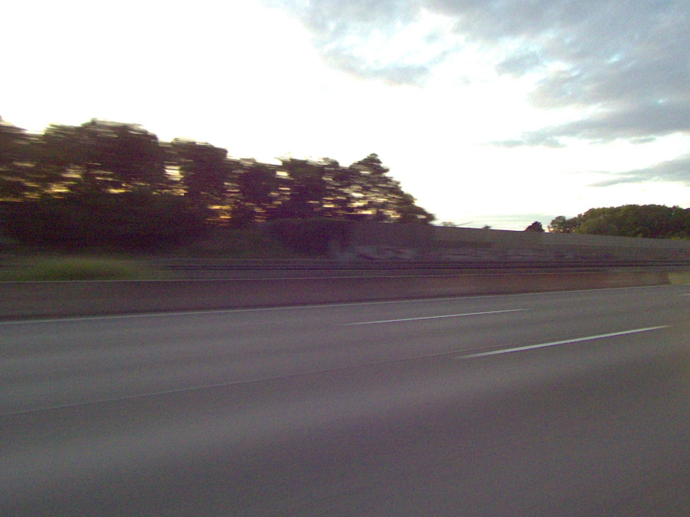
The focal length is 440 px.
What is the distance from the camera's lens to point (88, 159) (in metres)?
35.6

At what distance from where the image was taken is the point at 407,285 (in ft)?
55.2

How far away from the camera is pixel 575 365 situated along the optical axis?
21.3 ft

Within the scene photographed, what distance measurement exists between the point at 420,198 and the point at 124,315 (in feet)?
181

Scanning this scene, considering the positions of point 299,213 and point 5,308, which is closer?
point 5,308

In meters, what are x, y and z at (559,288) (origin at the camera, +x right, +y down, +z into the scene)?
(10.58, 1.42, 22.23)

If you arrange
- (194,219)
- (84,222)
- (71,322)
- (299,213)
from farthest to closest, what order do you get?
(299,213) → (194,219) → (84,222) → (71,322)

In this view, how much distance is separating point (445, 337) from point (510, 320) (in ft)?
10.7

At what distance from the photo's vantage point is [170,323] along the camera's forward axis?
374 inches

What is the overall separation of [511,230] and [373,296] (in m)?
45.5

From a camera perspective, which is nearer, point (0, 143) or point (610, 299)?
point (610, 299)

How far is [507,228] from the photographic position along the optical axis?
184 ft

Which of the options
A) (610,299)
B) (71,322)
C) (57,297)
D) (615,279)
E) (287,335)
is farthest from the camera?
(615,279)

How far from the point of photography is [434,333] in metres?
8.90

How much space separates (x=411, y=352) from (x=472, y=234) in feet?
155

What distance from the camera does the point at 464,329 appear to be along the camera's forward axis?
31.0 ft

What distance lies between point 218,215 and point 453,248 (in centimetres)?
2594

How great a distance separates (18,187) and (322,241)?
81.8ft

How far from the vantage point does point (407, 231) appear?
46380 millimetres

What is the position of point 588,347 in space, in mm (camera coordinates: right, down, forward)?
(4274, 1503, 7951)

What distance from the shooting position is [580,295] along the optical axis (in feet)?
60.5

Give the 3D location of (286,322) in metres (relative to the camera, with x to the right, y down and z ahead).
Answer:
(-1.36, 1.42, 10.22)
